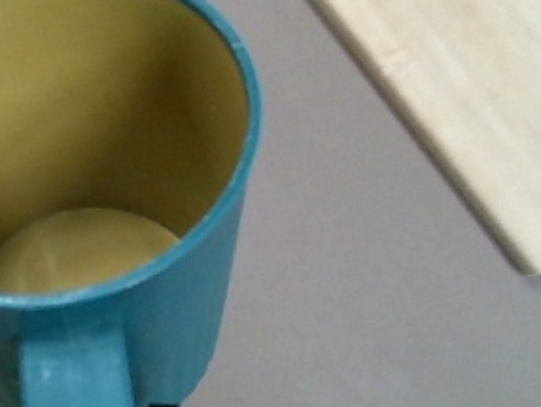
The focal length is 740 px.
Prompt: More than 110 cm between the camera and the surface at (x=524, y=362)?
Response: no

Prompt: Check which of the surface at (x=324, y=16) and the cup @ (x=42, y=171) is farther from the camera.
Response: the surface at (x=324, y=16)

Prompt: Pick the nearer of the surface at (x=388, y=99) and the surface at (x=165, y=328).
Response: the surface at (x=165, y=328)

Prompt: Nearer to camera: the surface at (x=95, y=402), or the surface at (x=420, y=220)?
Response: the surface at (x=95, y=402)

